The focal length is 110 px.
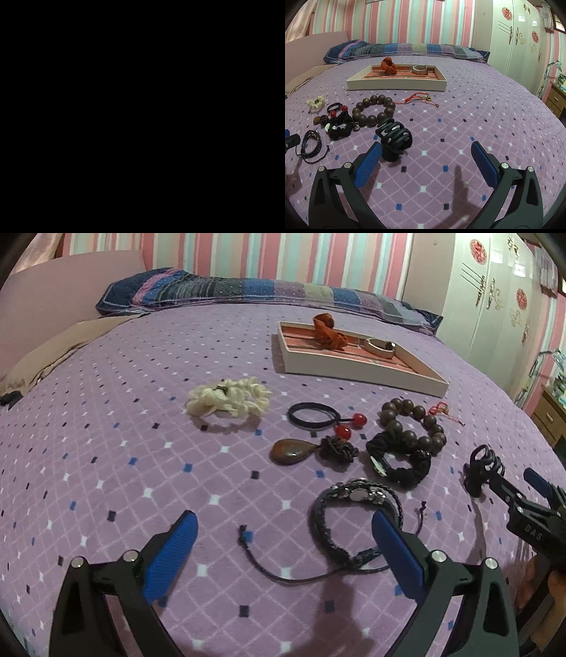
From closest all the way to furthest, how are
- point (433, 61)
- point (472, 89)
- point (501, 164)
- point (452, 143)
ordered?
1. point (501, 164)
2. point (452, 143)
3. point (472, 89)
4. point (433, 61)

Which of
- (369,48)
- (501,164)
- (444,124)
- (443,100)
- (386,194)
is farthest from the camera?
(369,48)

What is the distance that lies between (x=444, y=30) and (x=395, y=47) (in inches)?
38.02

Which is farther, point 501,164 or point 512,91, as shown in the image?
point 512,91

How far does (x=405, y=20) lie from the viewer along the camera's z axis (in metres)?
1.255

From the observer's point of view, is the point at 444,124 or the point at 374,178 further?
the point at 444,124

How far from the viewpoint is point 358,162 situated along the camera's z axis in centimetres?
6.8

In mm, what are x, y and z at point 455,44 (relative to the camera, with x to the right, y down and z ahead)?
(520, -1132, 1529)

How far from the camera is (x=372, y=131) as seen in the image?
0.164 metres

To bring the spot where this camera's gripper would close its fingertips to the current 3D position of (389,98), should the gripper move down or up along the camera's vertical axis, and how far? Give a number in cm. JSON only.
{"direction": "up", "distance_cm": 6.6}

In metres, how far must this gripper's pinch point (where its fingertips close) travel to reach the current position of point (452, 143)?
0.052

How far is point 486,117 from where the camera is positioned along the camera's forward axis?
8.75 inches

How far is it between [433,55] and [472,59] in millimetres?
494

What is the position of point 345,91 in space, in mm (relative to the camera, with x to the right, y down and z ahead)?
(-274, -72, 294)

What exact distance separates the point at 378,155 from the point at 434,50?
1.202 meters

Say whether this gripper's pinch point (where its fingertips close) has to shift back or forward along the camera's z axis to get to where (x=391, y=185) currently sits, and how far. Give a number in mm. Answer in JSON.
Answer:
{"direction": "back", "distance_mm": 26}

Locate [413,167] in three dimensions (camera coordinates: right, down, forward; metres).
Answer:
(-0.015, 0.069, 0.125)

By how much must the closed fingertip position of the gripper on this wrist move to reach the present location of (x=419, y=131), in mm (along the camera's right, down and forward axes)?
(-10, -5, 47)

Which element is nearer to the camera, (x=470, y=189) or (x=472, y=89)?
(x=470, y=189)

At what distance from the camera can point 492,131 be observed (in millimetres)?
181

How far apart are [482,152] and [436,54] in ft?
3.869

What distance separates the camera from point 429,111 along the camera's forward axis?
22.4cm

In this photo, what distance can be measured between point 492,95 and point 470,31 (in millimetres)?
1760

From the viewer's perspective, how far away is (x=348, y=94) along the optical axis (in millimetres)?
276

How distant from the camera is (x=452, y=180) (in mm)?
111

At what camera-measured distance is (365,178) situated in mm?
67

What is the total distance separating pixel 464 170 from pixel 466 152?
0.102 ft
